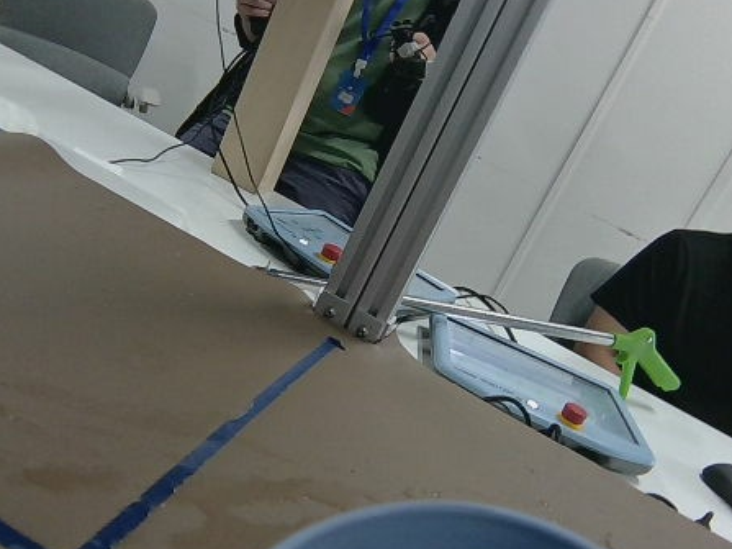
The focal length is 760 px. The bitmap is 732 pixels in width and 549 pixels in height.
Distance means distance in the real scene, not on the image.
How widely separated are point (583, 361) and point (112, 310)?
96.9 cm

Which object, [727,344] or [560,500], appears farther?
[727,344]

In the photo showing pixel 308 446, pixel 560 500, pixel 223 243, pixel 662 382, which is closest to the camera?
pixel 308 446

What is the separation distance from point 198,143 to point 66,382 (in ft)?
3.993

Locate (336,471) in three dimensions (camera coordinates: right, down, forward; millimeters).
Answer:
(-18, 118, 453)

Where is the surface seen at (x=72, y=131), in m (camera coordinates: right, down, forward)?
(-0.461, -0.224, 1.192)

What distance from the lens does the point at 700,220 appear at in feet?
7.914

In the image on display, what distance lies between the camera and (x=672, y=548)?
561 mm

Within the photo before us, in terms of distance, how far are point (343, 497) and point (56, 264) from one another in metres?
0.264

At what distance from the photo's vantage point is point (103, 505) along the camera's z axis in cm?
34.1

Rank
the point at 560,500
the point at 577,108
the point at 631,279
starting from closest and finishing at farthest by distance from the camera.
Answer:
the point at 560,500 < the point at 631,279 < the point at 577,108

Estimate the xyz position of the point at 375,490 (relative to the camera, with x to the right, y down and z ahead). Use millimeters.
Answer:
(6, 129, 452)

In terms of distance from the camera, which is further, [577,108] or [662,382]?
[577,108]

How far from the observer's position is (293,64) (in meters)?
1.285

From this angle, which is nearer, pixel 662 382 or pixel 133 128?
pixel 662 382

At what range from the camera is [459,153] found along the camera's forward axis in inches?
23.37

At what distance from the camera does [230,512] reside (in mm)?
376

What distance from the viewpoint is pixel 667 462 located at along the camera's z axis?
1033 mm

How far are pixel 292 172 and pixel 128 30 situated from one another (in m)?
1.149

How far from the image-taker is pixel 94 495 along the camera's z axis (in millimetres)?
344

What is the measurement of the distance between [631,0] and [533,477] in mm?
2159

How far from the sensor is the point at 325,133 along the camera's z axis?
63.31 inches

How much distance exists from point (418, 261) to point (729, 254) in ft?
3.537
